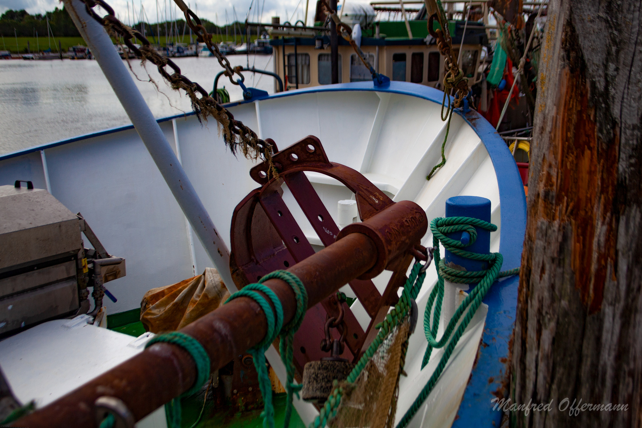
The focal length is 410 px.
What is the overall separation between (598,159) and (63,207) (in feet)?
8.22

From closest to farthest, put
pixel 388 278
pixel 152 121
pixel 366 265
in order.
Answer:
pixel 366 265 < pixel 152 121 < pixel 388 278

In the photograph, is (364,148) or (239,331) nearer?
(239,331)

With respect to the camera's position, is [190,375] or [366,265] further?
[366,265]

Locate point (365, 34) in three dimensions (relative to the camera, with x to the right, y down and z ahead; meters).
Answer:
(0.93, -3.72, 8.59)

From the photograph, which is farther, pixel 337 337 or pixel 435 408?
pixel 337 337

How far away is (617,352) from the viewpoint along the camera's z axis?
0.83 m

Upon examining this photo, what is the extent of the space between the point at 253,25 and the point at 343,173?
6643mm

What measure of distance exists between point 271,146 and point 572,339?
1361 millimetres

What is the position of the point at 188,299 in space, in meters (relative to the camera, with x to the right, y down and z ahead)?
(-0.97, 0.62, 3.05)

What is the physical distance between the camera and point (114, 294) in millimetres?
3652

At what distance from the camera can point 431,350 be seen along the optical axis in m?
1.58

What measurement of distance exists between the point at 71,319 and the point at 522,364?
207cm

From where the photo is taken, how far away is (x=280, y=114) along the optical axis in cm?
461

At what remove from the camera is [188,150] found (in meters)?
4.29

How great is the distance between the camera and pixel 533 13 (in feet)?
18.7

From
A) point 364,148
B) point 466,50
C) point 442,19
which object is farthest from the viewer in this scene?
point 466,50

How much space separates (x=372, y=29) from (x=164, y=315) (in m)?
7.89

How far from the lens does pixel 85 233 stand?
248 centimetres

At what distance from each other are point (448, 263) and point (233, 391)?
1766mm

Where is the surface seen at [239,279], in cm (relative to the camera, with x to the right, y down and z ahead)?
(-37, 30, 188)

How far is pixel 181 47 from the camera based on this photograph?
1447 inches

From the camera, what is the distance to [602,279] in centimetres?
81
